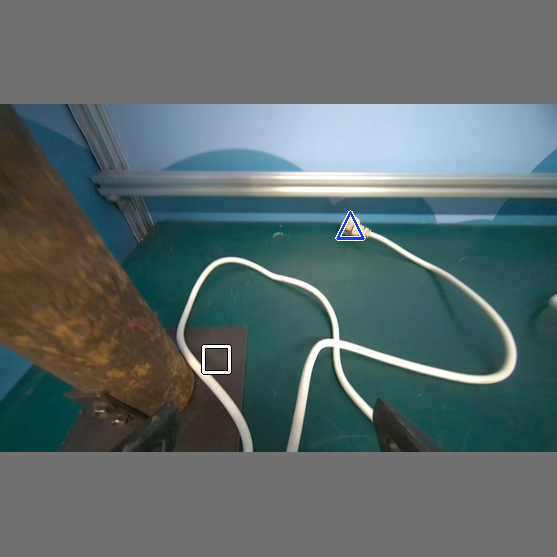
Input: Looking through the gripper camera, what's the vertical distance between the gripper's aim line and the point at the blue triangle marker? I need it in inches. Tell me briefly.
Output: Around 1.2 inches up, I think.
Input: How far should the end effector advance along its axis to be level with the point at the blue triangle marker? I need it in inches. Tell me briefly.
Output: Around 11.1 inches forward.
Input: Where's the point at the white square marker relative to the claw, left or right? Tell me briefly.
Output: I'd say left.
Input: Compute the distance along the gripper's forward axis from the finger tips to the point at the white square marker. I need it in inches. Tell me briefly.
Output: Approx. 3.3 inches.
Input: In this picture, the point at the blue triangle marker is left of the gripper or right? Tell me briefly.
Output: Right, I think.
